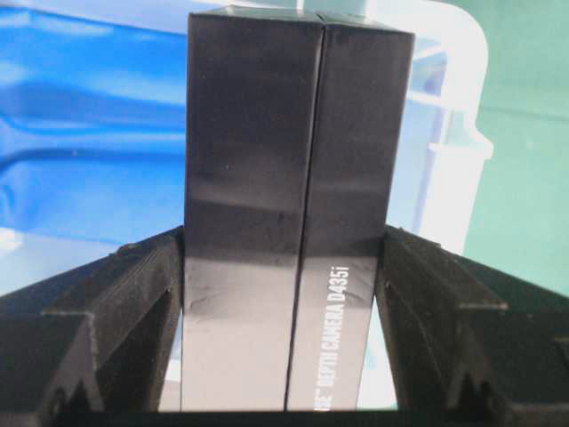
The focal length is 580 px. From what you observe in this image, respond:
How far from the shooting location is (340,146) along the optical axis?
136 mm

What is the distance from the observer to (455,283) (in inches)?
4.13

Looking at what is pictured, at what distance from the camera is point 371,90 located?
5.18 inches

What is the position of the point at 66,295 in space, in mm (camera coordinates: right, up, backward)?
(-37, -13, -100)

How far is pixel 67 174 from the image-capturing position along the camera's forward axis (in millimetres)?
404

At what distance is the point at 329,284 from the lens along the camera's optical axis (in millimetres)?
151

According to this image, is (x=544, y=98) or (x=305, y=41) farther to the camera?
(x=544, y=98)

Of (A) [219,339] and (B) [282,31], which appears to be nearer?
(B) [282,31]

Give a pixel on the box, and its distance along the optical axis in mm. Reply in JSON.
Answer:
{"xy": [290, 205], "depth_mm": 142}

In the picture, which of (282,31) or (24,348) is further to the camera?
(282,31)

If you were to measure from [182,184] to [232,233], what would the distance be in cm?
26.5

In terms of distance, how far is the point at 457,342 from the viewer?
0.09m

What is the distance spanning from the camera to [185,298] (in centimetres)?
15.2

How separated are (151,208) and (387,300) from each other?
0.29 m

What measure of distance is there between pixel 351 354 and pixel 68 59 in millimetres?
317

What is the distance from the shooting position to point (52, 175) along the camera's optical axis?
404 millimetres

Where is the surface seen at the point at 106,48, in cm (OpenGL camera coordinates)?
(-11.7, 11.6, -38.6)

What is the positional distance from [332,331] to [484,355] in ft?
0.25
